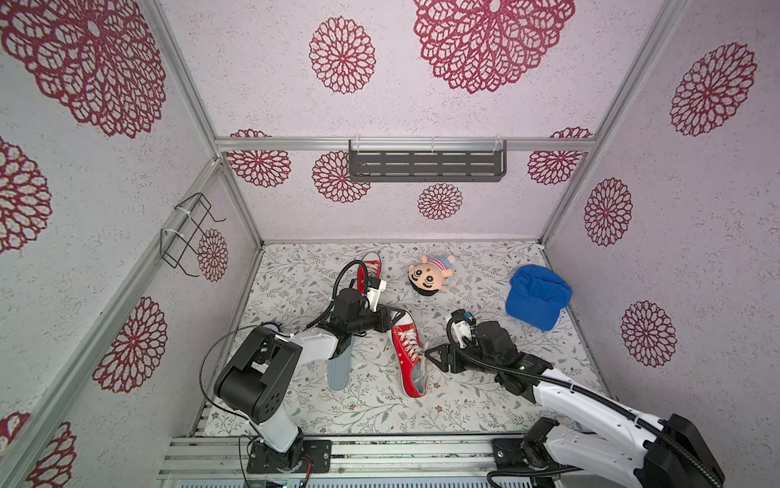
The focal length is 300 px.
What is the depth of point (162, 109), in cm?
74.9
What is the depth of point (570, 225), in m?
1.138
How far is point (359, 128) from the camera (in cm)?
92.5
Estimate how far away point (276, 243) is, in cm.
125.4
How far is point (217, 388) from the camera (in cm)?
47.5
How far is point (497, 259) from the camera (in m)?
1.186
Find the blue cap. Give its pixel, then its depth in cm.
(536, 297), 102.3 cm
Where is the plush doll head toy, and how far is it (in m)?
(426, 277), 1.016 m
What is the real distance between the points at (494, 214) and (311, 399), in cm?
92.7
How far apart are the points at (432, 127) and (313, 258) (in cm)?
63.5
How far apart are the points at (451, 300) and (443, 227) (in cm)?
33.7
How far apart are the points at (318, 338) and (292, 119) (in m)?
0.664
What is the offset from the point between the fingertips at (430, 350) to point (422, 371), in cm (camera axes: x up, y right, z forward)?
-5.9, -1.9, 1.0
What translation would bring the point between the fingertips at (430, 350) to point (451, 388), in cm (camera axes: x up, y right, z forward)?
-12.8, 7.0, 6.8
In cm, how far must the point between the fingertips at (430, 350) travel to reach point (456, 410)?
19.1
